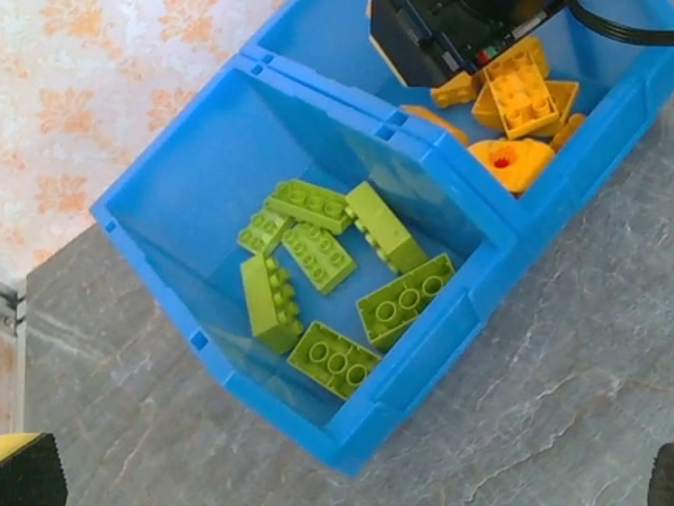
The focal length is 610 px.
Is the point at (x=266, y=228) more remote from the camera than the point at (x=668, y=180)? Return a boolean.
=> True
Is the point at (x=239, y=287) more remote from the camera than the point at (x=160, y=62)? Return a boolean.
=> False
Is the point at (x=204, y=332) more remote from the camera than the point at (x=297, y=173)? Return a boolean.
=> False
Is the smooth blue plastic bin at (x=171, y=197) more remote from the camera than the point at (x=194, y=86)? Return a boolean.
=> False
Distance between the smooth blue plastic bin at (x=171, y=197) and the point at (x=668, y=180) please
=> 32.5 cm.
Estimate how far the point at (x=266, y=228) lies from the point at (x=160, y=62) in the physical scene.
=> 20.7 cm.
